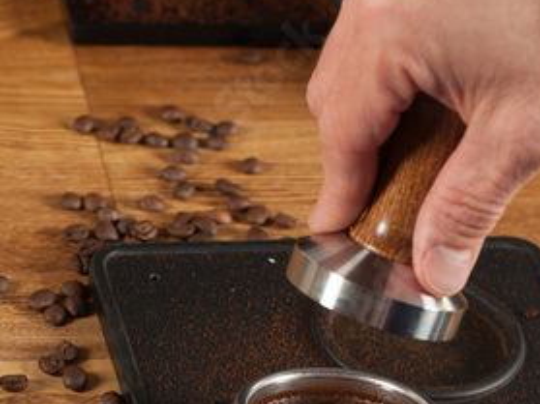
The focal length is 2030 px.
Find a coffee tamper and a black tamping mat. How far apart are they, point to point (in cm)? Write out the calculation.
Coffee tamper: pixel (388, 238), depth ≈ 60.3 cm
Black tamping mat: pixel (482, 377), depth ≈ 66.2 cm
Gap in the image plane ≈ 5.3 cm
Depth gap = 66.2 - 60.3 = 5.9 cm
Total distance = √(gap in the image plane² + depth gap²) = √(5.3² + 5.9²) = 7.9 cm
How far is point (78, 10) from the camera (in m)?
0.839
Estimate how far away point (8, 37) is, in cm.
83.4
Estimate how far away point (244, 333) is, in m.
0.668
